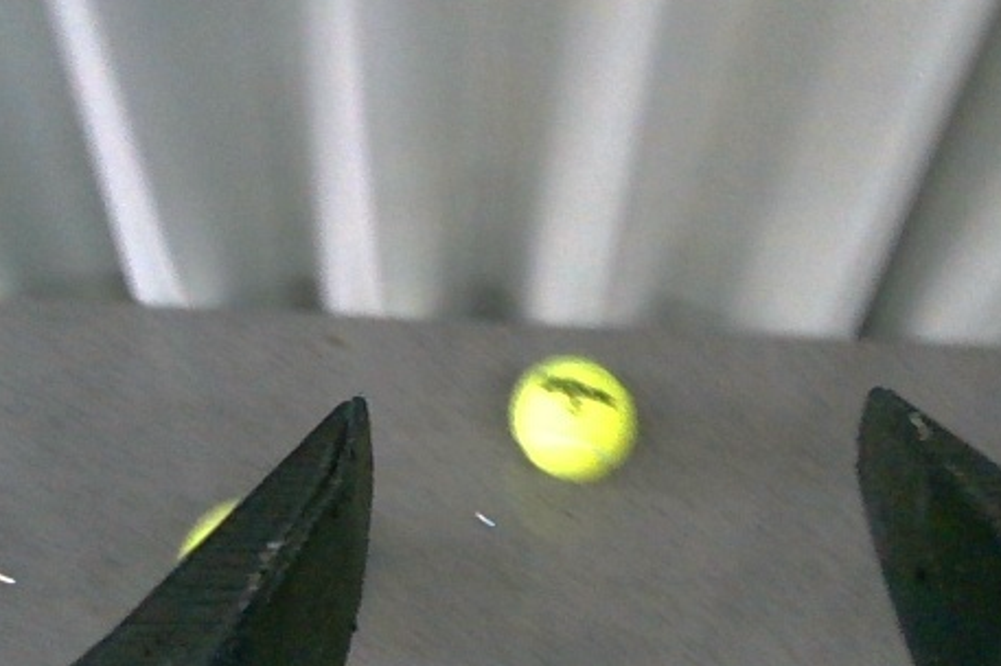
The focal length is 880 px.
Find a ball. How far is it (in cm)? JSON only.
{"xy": [572, 415], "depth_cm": 50.0}
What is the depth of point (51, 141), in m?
0.55
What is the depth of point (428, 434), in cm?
55.6
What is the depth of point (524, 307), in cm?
61.9
